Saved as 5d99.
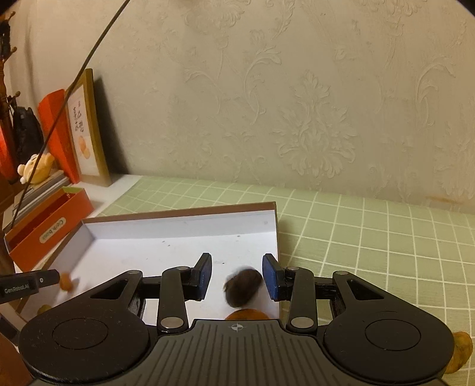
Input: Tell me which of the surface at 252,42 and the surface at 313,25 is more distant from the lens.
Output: the surface at 252,42
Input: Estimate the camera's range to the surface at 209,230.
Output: 28.0cm
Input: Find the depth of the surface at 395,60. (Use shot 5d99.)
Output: 18.4cm
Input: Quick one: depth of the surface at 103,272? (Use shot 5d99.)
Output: 25.9cm
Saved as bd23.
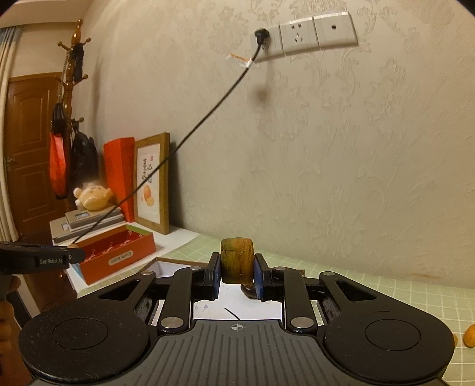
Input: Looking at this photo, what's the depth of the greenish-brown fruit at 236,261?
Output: 12.4cm
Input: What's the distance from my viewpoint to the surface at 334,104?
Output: 38.3cm
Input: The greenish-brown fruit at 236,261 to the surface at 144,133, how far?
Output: 84.6cm
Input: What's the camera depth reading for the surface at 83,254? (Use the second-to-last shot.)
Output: 29.9cm
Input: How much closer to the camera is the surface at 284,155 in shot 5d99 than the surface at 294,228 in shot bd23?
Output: 16.2cm
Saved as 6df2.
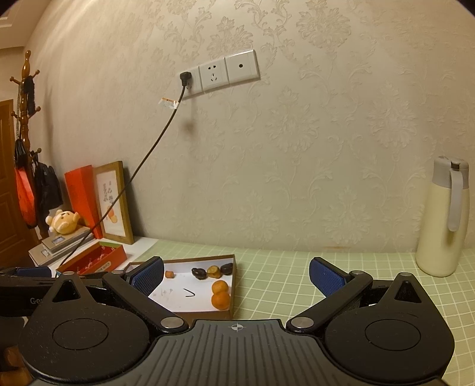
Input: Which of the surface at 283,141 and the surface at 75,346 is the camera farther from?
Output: the surface at 283,141
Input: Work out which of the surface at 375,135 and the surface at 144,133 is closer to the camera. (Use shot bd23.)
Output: the surface at 375,135
